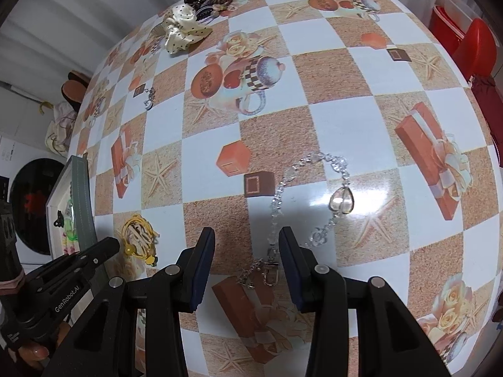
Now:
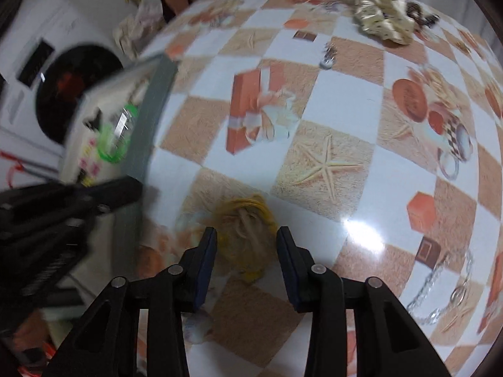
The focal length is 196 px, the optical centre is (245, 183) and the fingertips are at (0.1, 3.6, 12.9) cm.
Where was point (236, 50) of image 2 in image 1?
[109, 128]
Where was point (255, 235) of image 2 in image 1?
[141, 237]
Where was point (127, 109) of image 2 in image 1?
[71, 202]
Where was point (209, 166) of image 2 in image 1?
[115, 211]
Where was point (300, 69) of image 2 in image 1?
[137, 121]
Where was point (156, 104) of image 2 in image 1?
[82, 190]
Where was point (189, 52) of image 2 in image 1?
[88, 144]
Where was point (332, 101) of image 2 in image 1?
[154, 130]
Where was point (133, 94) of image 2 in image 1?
[72, 190]
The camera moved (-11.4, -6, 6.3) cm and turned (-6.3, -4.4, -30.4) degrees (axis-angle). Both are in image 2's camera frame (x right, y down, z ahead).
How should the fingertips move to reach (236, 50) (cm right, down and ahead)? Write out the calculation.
Match in image 1: (109, 128)
Lens distortion: too large to triangulate
Depth by eye ≈ 19.5 cm
Right of the camera ≈ -1.1 cm
Down from the camera ≈ -16.0 cm
Offset = (right, down, depth) − fingertips = (-1.1, -16.0, 19.5) − (0.1, 3.6, 12.9) = (-1.2, -19.6, 6.6) cm
Between the fingers? no
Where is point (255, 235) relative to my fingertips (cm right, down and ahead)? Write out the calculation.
Match in image 1: (141, 237)
Lens distortion: too large to triangulate
Depth by eye ≈ 13.7 cm
Right of the camera = (x − centre x) × depth ÷ focal length = (255 − 245) × 13.7 ÷ 196 = 0.7 cm
Down from the camera = (y − centre y) × depth ÷ focal length = (235 − 183) × 13.7 ÷ 196 = 3.6 cm
Offset = (right, down, depth) − fingertips = (0.7, 3.6, 13.7) − (0.1, 3.6, 12.9) = (0.6, 0.0, 0.8) cm
Between the fingers? maybe
